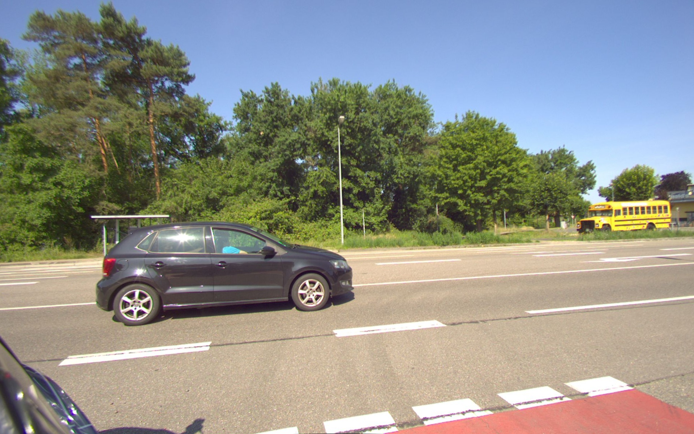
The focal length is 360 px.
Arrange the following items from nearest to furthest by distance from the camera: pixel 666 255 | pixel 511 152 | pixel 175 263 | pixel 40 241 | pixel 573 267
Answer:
pixel 175 263 < pixel 573 267 < pixel 666 255 < pixel 40 241 < pixel 511 152

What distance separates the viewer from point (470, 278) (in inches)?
325

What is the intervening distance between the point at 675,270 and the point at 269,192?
26.9 m

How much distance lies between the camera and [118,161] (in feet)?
115

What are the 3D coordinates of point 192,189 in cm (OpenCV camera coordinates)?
(-1101, -190, 2670)

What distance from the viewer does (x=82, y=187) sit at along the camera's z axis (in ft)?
74.0

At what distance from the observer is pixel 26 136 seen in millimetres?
21237

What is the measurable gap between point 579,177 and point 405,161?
59.5m

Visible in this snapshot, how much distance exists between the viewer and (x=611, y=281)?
7.54 metres

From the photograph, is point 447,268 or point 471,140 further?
point 471,140

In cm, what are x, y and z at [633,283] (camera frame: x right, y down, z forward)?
(591, 133, 731)

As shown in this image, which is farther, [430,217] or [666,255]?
[430,217]

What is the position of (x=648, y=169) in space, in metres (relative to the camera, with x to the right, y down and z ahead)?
(29.20, -4.32, 34.35)

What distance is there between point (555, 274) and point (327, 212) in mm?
25132

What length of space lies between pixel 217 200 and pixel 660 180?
40.2m

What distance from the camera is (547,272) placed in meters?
9.02

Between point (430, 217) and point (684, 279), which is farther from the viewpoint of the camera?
point (430, 217)

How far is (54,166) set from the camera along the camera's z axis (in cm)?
2257

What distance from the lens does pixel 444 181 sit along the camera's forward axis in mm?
26506

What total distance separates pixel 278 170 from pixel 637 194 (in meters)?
34.0

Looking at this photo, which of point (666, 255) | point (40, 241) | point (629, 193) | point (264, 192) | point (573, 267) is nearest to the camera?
point (573, 267)

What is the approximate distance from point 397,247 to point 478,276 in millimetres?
12522

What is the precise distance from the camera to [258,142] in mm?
33296
